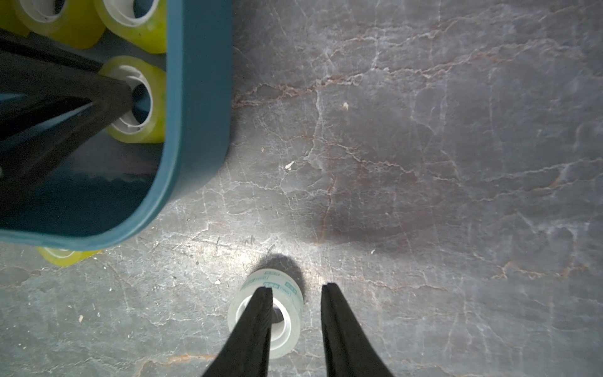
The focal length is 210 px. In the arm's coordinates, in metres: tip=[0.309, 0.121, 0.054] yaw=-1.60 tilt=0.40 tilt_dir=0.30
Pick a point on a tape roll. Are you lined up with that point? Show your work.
Tape roll: pixel (287, 300)
Spot straight below the gripper: (307, 258)
Error right in the image ≈ -0.010 m
Error up in the image ≈ -0.018 m
Image right, in the arm's axes = (cos(yaw), sin(yaw)) = (cos(-1.60), sin(-1.60)) = (-0.029, -1.000)
Image up, in the arm's axes = (-sin(yaw), cos(yaw)) = (1.000, -0.029)
Move = error right * image right + error up * image up = -0.010 * (-0.029, -1.000) + (-0.018) * (1.000, -0.029) = (-0.018, 0.011) m
New position = tip + move = (0.309, 0.121) + (-0.018, 0.011) = (0.291, 0.132) m
Length of the move = sqrt((-0.018)^2 + 0.011^2) = 0.021 m
Lined up (within 0.02 m)? 0.021 >= 0.02, so no
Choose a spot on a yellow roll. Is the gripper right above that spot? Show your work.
Yellow roll: pixel (143, 30)
Spot straight below the gripper: (307, 258)
Error right in the image ≈ -0.091 m
Error up in the image ≈ 0.126 m
Image right, in the arm's axes = (cos(yaw), sin(yaw)) = (cos(-1.60), sin(-1.60)) = (-0.029, -1.000)
Image up, in the arm's axes = (-sin(yaw), cos(yaw)) = (1.000, -0.029)
Move = error right * image right + error up * image up = -0.091 * (-0.029, -1.000) + 0.126 * (1.000, -0.029) = (0.129, 0.087) m
New position = tip + move = (0.309, 0.121) + (0.129, 0.087) = (0.438, 0.208) m
Length of the move = sqrt(0.129^2 + 0.087^2) = 0.156 m
Lined up (within 0.02 m)? 0.156 >= 0.02, so no
